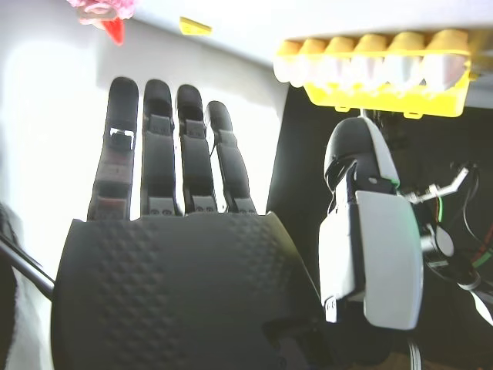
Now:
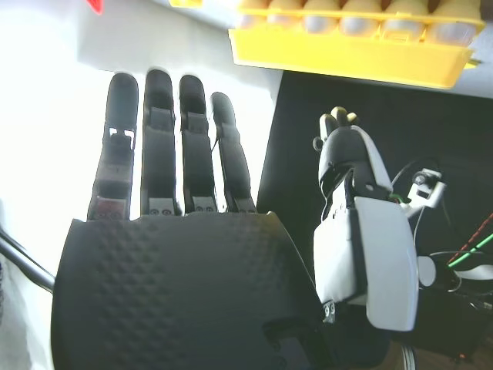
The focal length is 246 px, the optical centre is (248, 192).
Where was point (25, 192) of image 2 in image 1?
[43, 208]
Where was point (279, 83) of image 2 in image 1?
[284, 103]
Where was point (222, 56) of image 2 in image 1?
[228, 78]
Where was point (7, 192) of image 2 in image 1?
[26, 208]
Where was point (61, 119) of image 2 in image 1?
[79, 138]
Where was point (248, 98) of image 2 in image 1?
[254, 116]
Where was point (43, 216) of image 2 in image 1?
[59, 232]
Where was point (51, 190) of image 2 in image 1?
[68, 205]
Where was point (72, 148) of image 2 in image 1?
[89, 166]
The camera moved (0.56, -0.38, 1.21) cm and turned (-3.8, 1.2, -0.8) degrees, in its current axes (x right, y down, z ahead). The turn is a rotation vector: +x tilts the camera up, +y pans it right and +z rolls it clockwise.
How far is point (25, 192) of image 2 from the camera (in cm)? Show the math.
Match in image 1: (43, 208)
Lens distortion: too large to triangulate
Depth by eye ≈ 35.4 cm
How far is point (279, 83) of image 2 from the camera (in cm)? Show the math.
Match in image 1: (284, 103)
Lens distortion: small
With the camera's turn undone = (284, 103) rotated by (3.8, -1.2, 0.8) degrees = (281, 85)
Parallax in x = 281 - 279 = 2 px, too small to triangulate
Depth by eye ≈ 60.4 cm
